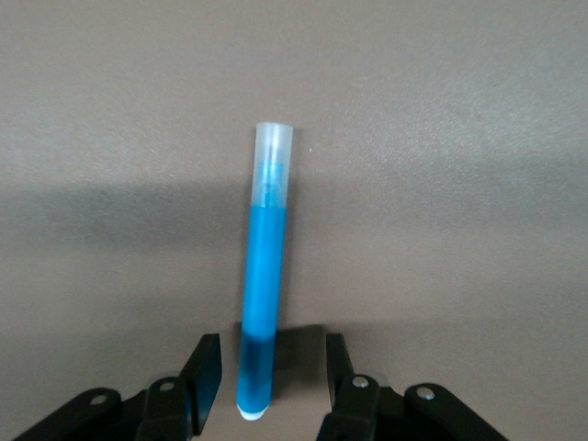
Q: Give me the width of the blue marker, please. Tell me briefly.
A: Probably around 1.4cm.
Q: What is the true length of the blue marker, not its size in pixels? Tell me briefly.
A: Looks like 12.7cm.
